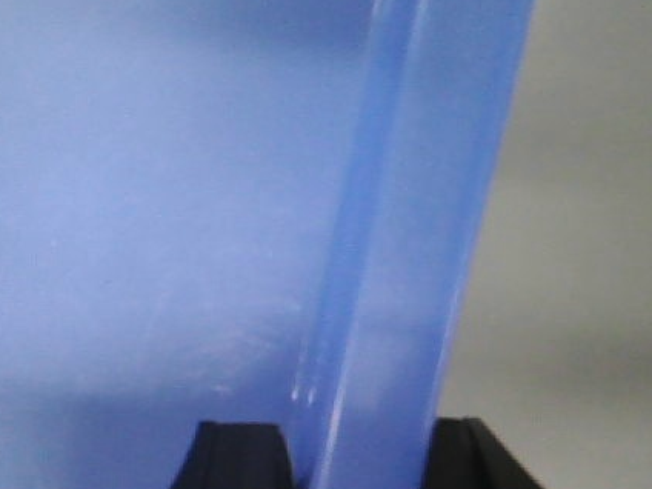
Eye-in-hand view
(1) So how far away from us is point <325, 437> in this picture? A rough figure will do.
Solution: 9 cm
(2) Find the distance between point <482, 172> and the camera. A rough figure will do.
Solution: 10 cm
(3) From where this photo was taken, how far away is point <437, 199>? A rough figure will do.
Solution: 9 cm
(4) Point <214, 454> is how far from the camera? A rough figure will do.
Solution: 10 cm
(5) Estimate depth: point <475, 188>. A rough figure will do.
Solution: 9 cm
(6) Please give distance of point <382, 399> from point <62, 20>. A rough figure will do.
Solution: 11 cm
